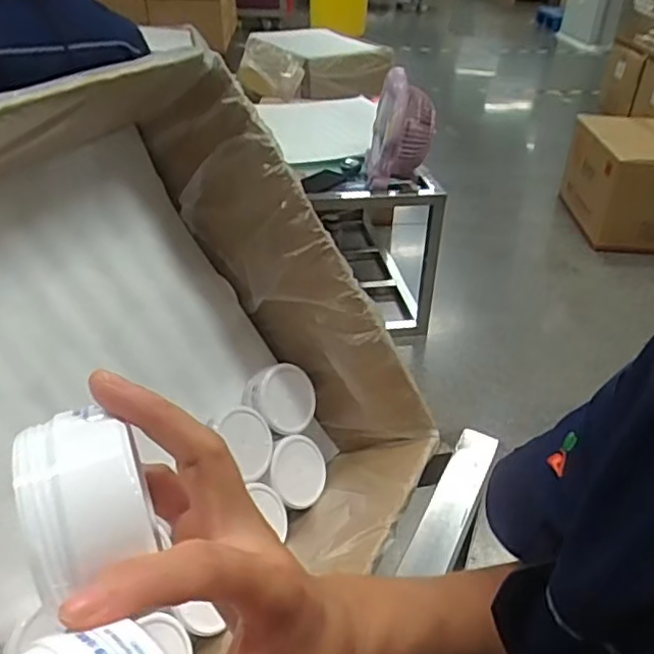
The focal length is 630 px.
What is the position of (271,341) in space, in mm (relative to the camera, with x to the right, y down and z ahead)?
(-62, 17, 706)

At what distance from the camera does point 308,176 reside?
1.576 meters

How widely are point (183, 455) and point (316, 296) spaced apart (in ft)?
1.361

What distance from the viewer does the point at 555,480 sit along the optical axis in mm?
312

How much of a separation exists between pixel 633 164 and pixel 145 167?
1743 millimetres

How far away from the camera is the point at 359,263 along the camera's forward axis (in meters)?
1.878

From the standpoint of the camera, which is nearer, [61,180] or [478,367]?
[61,180]

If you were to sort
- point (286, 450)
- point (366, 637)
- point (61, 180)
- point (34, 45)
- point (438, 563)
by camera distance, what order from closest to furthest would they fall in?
point (366, 637) → point (438, 563) → point (61, 180) → point (286, 450) → point (34, 45)

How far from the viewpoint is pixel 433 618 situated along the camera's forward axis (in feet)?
1.027

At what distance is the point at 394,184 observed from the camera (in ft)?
5.042

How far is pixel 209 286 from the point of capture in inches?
27.19

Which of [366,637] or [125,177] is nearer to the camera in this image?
[366,637]

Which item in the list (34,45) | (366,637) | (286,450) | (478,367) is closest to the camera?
(366,637)

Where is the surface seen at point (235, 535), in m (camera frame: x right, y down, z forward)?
(-0.034, 0.078, 0.235)

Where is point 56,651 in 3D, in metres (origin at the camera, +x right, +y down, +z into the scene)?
(-0.075, 0.090, 0.174)

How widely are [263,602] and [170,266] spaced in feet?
1.597

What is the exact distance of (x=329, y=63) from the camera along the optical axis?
103.49 inches

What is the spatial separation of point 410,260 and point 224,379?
2009 mm

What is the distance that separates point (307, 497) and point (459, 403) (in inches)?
33.94

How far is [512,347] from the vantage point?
1.726 meters

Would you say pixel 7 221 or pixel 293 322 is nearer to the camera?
pixel 7 221

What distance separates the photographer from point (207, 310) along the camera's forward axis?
26.78 inches
